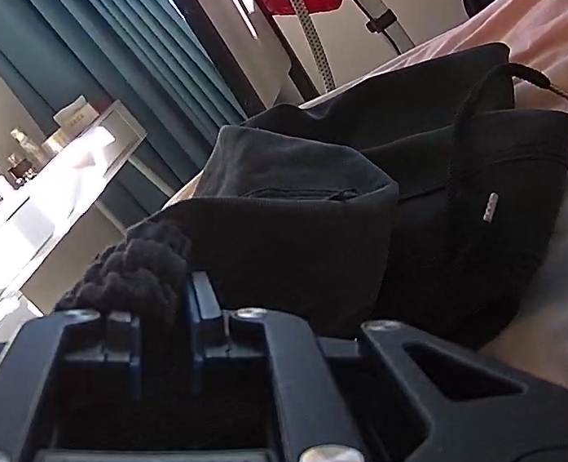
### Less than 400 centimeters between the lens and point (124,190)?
yes

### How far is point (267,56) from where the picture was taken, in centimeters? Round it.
Measured from the camera, point (267,56) is 132 centimeters away.

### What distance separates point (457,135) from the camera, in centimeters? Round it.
From the lens, point (457,135) is about 40 centimeters away.

